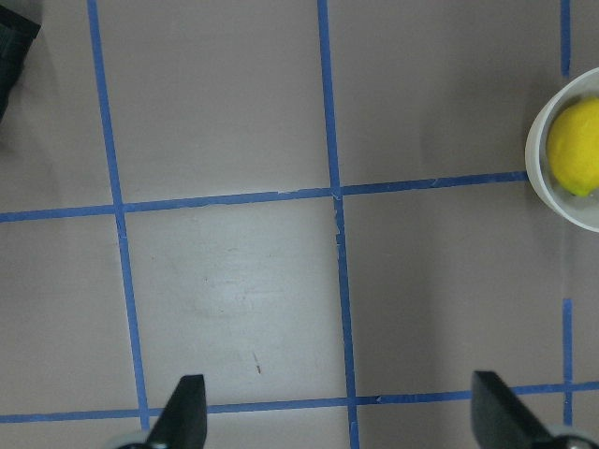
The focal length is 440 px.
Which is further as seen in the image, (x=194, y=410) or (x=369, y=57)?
(x=369, y=57)

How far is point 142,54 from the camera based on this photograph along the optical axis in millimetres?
454

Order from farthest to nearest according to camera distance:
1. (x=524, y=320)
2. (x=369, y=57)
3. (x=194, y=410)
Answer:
(x=524, y=320)
(x=369, y=57)
(x=194, y=410)

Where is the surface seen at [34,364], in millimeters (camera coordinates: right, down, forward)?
(-328, 170, 523)

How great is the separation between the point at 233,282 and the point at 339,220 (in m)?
0.138

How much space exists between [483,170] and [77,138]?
437 millimetres

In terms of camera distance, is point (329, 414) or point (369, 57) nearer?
point (369, 57)

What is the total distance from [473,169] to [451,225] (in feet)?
0.208

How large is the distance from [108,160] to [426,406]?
0.457 meters

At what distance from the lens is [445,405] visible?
51.3cm

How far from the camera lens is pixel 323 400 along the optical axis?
515 mm

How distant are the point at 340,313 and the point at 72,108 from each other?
36.7 centimetres

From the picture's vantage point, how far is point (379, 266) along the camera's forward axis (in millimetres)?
486

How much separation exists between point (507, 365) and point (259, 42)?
44.9 cm

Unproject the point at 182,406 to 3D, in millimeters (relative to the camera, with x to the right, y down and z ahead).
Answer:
(-34, 50, 119)

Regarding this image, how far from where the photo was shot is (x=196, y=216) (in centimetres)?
48.3

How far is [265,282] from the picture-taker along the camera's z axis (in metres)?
0.493

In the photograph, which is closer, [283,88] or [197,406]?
[197,406]

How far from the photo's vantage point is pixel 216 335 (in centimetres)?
50.6

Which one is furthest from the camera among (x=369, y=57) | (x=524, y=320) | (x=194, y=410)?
(x=524, y=320)

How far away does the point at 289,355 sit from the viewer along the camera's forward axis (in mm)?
507

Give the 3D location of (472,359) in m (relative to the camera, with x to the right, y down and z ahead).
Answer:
(0.189, 0.157, 0.501)

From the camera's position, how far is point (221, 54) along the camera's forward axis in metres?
0.451
